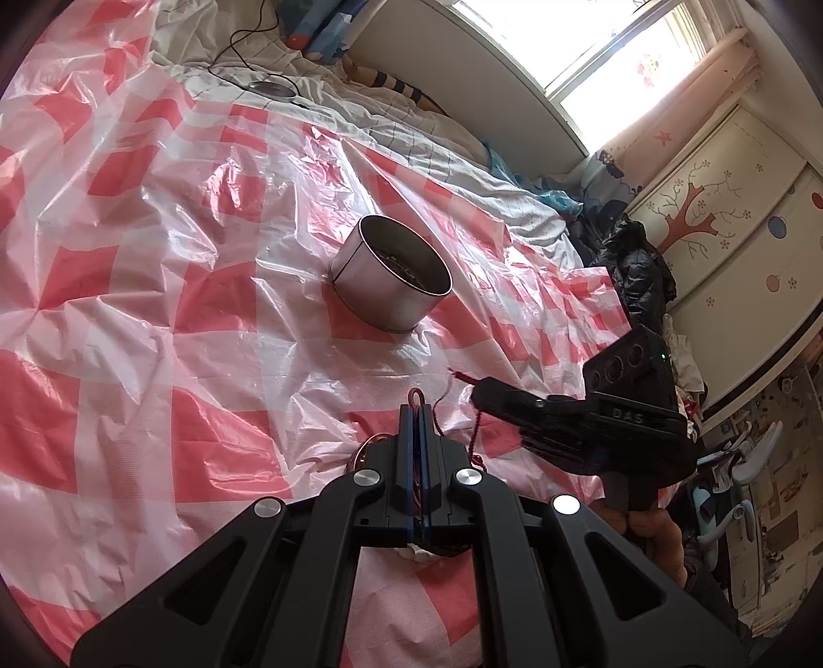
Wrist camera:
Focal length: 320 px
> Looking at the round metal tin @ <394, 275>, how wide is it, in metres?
About 0.090 m across.
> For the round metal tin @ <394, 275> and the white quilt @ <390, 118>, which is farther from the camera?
My answer is the white quilt.
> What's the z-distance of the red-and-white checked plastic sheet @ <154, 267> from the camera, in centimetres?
14.6 cm or so.
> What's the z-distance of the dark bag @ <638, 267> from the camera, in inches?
Maybe 34.2 in.
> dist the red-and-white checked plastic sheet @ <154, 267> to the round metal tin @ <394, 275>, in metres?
Roughly 0.166 m in a straight line.
